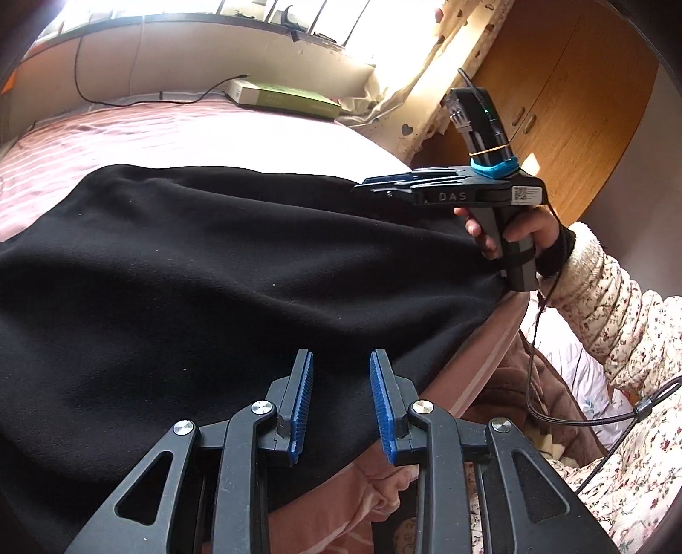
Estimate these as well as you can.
(1) How much deeper does the spot at pixel (388, 317) sit in the image than the spot at pixel (313, 457)? Roughly is fine.
Solution: approx. 6 centimeters
(2) How much deeper does the spot at pixel (439, 305) sit in the image than the spot at pixel (284, 451)? Roughly is fine.
Solution: approx. 12 centimeters
(3) How much deeper does the spot at pixel (442, 248) sit in the image than the spot at pixel (177, 368)? Roughly is fine.
Solution: approx. 14 centimeters
(4) distance camera the spot at pixel (338, 255)
Roughly is fine.
Solution: approx. 17 centimeters
(5) In three-dimensional space, how far apart are the spot at pixel (442, 248) and the spot at pixel (338, 255)? Roughly is fine.
Solution: approx. 11 centimeters
(6) Roughly how far is the spot at pixel (177, 368) from the spot at pixel (284, 451) in the actual scene? Roughly is fine.
Solution: approx. 6 centimeters
